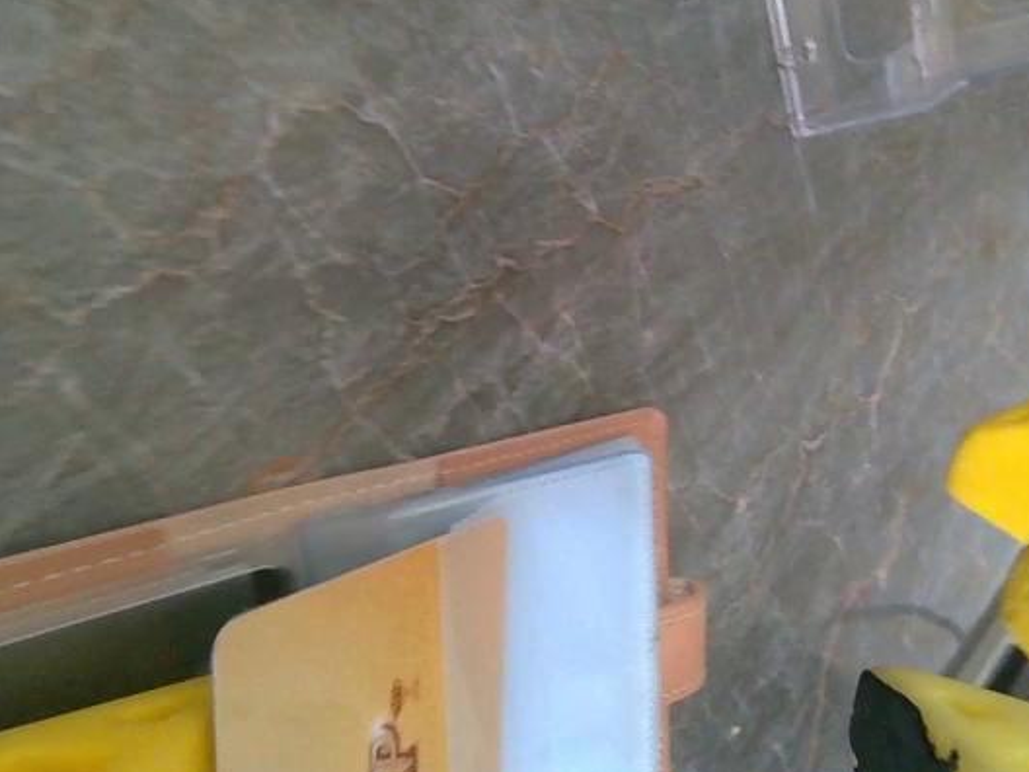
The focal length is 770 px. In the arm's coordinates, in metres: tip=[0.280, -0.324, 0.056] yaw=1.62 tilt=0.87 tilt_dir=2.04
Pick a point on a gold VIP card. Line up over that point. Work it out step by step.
Gold VIP card: pixel (355, 737)
Going straight down, the gripper lands at: (441, 656)
Error right in the image ≈ -0.016 m
Error up in the image ≈ -0.005 m
Image right, in the arm's axes = (cos(yaw), sin(yaw)) = (cos(1.62), sin(1.62)) = (-0.049, 0.999)
Image up, in the arm's axes = (-sin(yaw), cos(yaw)) = (-0.999, -0.049)
Move = error right · image right + error up · image up = -0.016 · (-0.049, 0.999) + (-0.005) · (-0.999, -0.049) = (0.006, -0.016) m
New position = tip + move = (0.280, -0.324) + (0.006, -0.016) = (0.286, -0.340) m
Length of the move = √(0.006² + (-0.016)²) = 0.017 m
Lined up to begin with (within 0.02 m)? 0.017 < 0.02, so yes
